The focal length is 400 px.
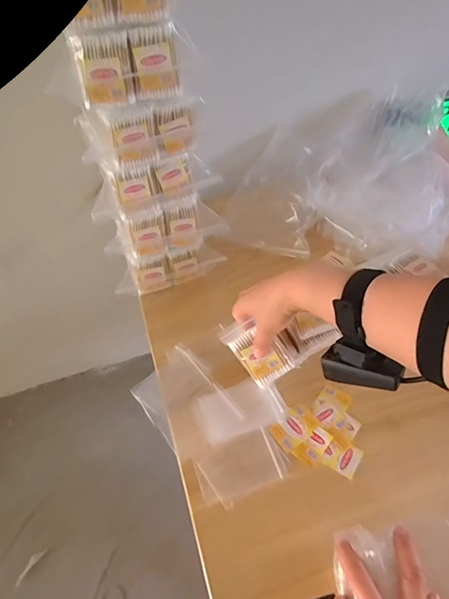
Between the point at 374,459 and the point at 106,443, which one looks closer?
the point at 374,459

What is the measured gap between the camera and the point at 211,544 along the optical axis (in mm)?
445

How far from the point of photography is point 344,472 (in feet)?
1.583

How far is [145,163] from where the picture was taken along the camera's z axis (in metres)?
0.530

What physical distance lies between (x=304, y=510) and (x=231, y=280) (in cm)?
36.6

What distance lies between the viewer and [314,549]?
43.6cm

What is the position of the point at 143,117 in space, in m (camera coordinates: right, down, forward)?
(-0.097, -0.216, 0.479)

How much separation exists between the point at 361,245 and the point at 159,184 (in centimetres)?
34.0

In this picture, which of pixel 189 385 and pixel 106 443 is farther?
pixel 106 443

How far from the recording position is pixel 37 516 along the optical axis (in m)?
0.854

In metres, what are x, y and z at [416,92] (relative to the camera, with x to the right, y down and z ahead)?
(0.660, -0.708, 1.378)

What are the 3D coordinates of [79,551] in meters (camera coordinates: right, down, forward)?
(-0.304, 0.528, 0.842)

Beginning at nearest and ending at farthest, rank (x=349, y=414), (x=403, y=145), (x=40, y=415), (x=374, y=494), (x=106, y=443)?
(x=374, y=494), (x=349, y=414), (x=403, y=145), (x=106, y=443), (x=40, y=415)

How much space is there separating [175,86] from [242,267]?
0.311 metres

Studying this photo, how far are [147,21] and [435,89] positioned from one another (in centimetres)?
127.0

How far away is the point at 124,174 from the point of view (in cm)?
52.8

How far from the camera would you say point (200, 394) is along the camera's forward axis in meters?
0.545

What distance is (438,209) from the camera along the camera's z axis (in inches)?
27.78

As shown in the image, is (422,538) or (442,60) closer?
(422,538)

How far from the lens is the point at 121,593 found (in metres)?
0.816

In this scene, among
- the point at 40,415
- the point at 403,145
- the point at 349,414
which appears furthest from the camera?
the point at 40,415

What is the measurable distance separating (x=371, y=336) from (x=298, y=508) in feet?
0.798

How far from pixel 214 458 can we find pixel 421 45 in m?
1.350
